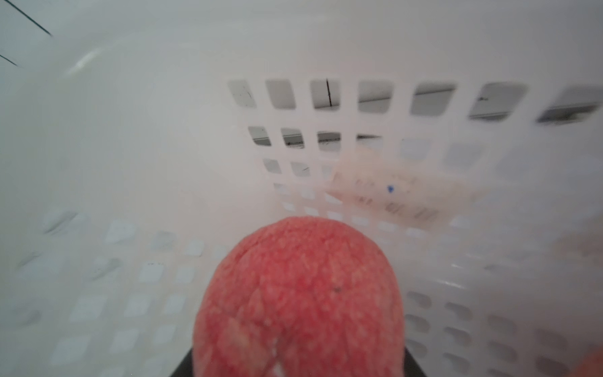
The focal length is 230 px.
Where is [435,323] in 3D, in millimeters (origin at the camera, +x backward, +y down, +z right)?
(-108, 60, 64)

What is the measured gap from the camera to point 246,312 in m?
0.067

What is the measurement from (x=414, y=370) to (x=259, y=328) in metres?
0.045

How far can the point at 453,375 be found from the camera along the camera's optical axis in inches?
4.04

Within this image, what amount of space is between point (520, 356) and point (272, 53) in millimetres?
148

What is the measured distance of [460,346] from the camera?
0.342 feet

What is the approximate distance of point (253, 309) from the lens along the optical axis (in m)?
0.067

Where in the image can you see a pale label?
[401,192]

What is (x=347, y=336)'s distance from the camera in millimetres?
63

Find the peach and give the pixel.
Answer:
[299, 301]

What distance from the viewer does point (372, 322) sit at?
0.066 meters

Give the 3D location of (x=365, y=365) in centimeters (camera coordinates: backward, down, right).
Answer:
(-6.1, 4.4, 1.7)

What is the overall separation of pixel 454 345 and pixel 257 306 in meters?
0.098

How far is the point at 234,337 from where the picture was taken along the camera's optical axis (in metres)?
0.065

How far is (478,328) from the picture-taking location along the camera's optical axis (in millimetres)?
104
